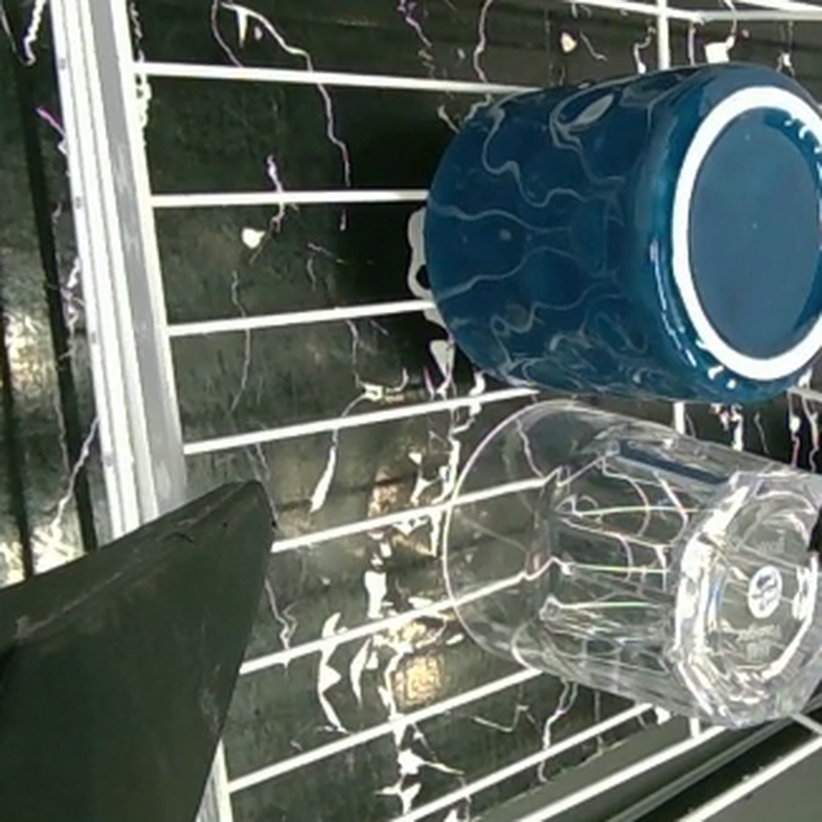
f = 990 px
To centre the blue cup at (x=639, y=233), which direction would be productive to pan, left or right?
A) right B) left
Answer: A
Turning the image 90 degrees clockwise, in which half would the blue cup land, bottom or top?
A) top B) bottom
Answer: B
